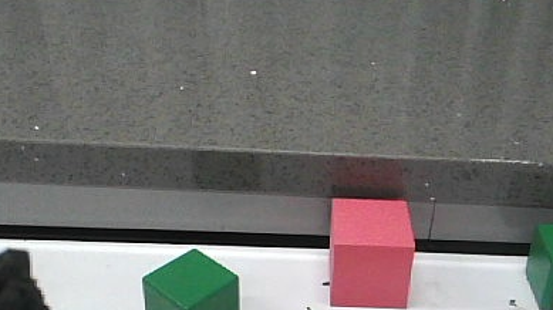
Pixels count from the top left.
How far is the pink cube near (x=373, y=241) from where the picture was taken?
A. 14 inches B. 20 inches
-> B
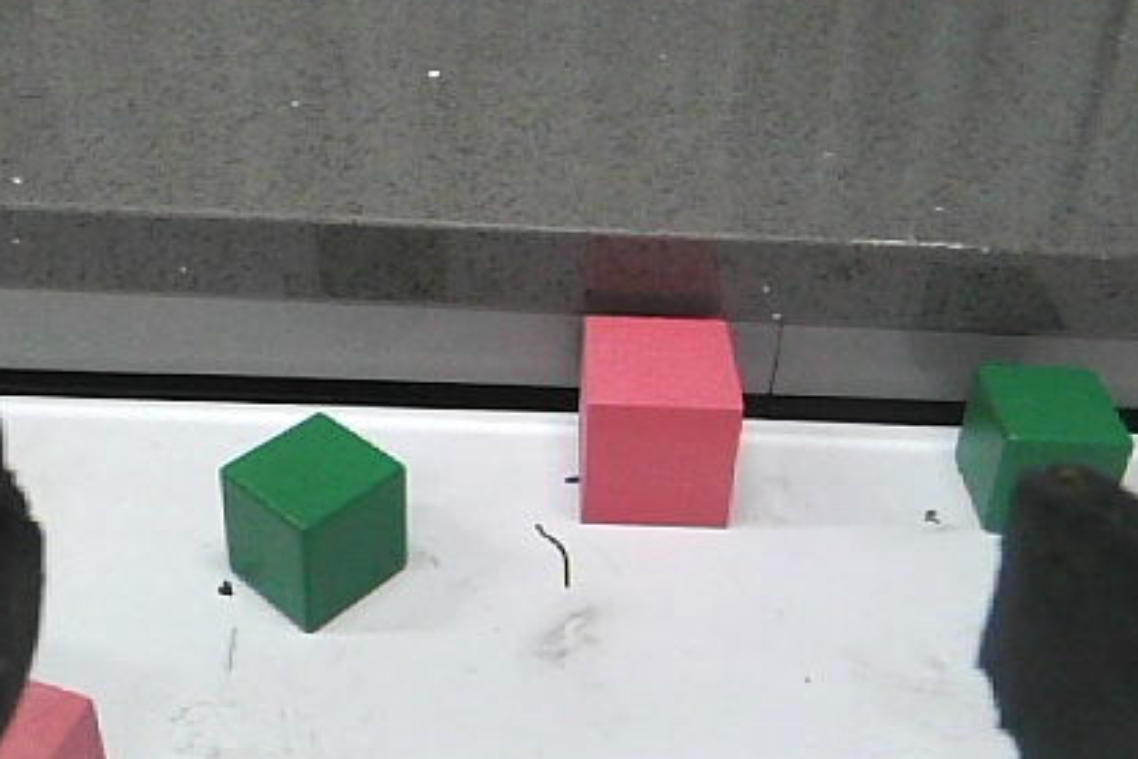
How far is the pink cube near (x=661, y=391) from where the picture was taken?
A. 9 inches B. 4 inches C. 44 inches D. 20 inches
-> D
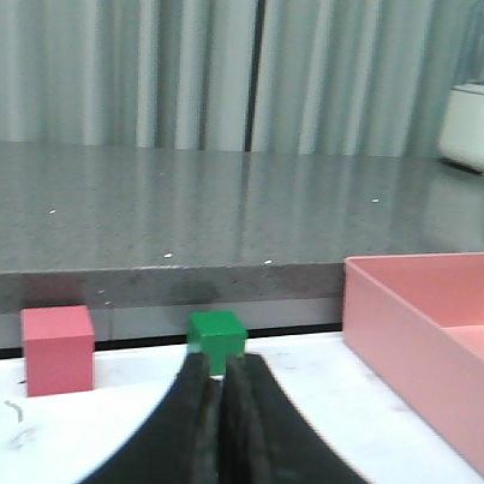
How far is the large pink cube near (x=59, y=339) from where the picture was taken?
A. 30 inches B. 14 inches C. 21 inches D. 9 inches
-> C
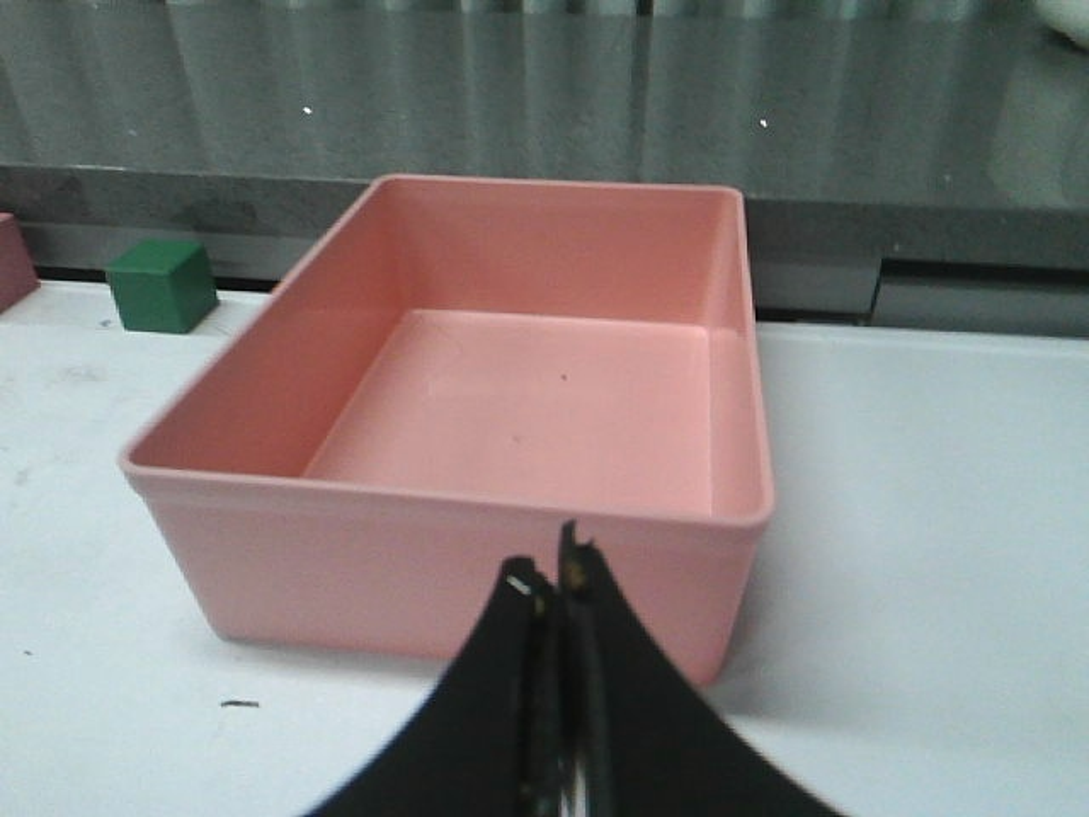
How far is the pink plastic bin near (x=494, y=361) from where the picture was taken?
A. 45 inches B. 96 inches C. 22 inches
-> C
